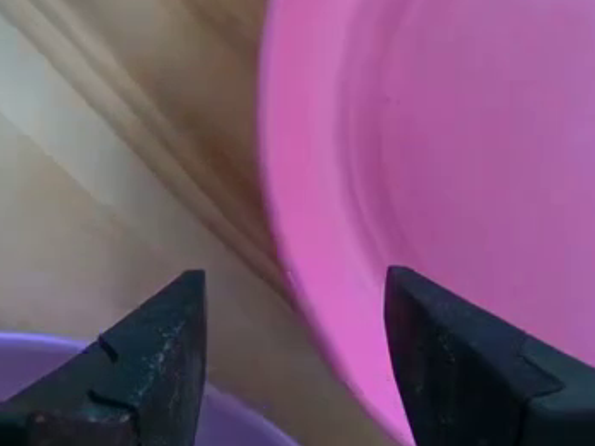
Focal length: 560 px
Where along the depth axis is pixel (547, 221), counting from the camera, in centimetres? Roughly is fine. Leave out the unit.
16
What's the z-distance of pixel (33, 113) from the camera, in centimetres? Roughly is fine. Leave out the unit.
12
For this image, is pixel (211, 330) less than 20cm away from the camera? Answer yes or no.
yes
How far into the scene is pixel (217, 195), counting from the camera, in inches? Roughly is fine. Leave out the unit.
5
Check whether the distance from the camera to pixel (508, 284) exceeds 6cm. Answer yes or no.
yes
